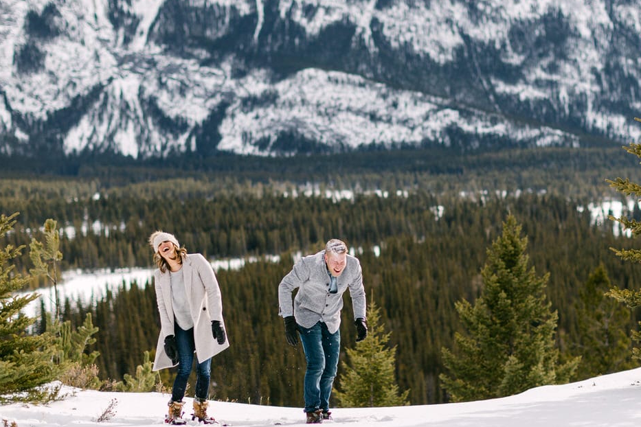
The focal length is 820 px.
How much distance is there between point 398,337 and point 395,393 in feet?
123

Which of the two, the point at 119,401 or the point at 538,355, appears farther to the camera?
the point at 538,355

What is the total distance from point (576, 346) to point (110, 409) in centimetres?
5738

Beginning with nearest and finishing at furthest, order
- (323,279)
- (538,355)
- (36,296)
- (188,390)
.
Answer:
(323,279) → (36,296) → (538,355) → (188,390)

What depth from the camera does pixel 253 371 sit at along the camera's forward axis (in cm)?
6563

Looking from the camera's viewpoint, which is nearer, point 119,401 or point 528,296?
point 119,401

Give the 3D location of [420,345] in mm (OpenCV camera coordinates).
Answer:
(8702, 11465, 70936)

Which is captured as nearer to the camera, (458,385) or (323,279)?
(323,279)

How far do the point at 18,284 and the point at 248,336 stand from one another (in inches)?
2526

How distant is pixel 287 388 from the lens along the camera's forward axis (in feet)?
208

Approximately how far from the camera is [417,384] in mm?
66052

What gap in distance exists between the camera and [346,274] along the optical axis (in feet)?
35.8

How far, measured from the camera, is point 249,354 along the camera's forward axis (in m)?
73.2

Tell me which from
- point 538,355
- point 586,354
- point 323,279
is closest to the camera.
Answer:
point 323,279

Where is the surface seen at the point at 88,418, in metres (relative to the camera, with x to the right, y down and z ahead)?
(-3.29, 2.93, 12.03)

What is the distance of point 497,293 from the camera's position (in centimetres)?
3340

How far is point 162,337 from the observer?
11392 millimetres

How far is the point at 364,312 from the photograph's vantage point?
1103 centimetres

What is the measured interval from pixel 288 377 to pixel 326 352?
5384 cm

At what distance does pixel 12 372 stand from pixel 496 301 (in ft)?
78.4

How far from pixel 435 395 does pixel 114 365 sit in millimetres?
28442

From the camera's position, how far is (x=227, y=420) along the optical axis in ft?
40.2

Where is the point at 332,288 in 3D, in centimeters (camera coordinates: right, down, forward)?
(17, 98, 1072)
